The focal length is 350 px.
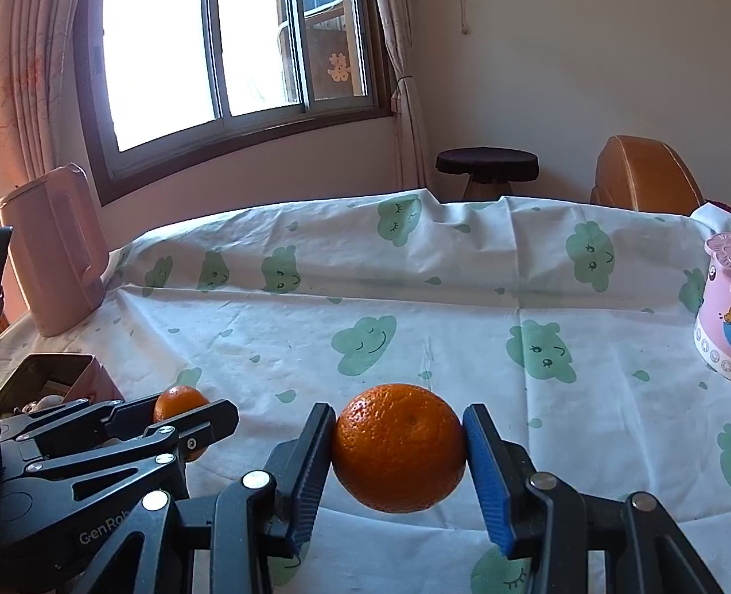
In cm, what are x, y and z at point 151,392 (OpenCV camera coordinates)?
(-17.1, 7.1, 23.3)

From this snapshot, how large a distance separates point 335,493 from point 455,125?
2.463 metres

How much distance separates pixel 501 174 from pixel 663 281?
5.549ft

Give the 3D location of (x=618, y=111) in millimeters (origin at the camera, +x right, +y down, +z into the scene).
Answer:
(1489, -1179, 1508)

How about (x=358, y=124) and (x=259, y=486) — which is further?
(x=358, y=124)

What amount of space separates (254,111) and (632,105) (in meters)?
2.110

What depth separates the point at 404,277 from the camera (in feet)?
0.968

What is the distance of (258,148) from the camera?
4.576 ft

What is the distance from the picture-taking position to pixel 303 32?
1.435 m

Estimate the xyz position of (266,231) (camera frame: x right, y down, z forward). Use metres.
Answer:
(-0.105, -0.070, 0.359)

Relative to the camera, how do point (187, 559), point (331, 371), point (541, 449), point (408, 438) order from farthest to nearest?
point (331, 371) > point (541, 449) > point (408, 438) > point (187, 559)

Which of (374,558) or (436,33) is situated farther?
(436,33)

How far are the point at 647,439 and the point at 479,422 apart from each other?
131 millimetres

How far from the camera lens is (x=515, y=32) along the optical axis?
1613mm

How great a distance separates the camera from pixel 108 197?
36.40 inches

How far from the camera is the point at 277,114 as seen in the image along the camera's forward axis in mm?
1501

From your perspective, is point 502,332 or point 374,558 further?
point 502,332

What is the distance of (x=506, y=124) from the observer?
1976 mm

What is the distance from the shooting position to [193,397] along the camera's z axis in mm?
161

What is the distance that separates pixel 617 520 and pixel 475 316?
21.1 cm

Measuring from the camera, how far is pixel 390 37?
174.4cm

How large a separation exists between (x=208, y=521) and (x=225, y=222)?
375mm

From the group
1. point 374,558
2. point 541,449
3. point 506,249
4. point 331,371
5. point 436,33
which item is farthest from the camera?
point 436,33
